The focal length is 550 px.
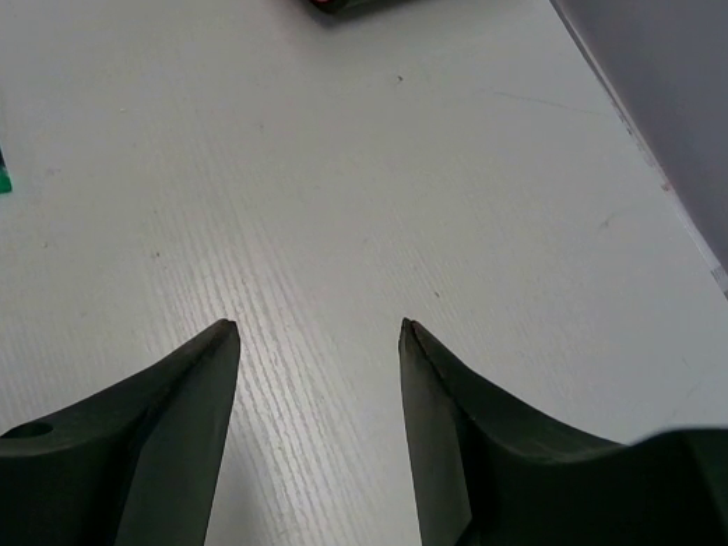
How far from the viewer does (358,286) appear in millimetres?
309

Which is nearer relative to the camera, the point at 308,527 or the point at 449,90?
the point at 308,527

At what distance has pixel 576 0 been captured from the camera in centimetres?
45.9

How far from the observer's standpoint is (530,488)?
0.051 metres

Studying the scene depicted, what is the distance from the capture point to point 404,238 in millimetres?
329

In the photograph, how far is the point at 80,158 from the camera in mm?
285

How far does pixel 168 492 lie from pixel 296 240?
225 millimetres

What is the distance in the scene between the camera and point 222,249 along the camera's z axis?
29.3cm

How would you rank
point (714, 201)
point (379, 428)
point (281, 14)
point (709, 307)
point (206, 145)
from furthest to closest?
point (714, 201)
point (709, 307)
point (281, 14)
point (206, 145)
point (379, 428)

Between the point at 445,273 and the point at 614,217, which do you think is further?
the point at 614,217

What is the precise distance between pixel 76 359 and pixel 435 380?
0.699ft

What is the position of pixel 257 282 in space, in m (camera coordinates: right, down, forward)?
(-0.057, 0.005, 0.292)

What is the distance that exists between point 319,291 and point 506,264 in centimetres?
12.3

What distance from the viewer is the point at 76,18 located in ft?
1.024

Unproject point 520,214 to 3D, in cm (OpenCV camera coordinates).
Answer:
(10.2, -3.9, 36.3)

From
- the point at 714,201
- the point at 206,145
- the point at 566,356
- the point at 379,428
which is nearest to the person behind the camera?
the point at 379,428

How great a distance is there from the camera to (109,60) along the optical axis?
12.19 inches

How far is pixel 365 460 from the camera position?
0.912 ft

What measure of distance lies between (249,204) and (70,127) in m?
0.105

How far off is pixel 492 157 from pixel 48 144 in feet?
0.886

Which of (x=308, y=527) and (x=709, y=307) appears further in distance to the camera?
(x=709, y=307)

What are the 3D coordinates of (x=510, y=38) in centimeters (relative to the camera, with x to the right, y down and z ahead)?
(11.1, -17.8, 41.8)

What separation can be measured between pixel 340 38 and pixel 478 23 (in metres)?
0.116
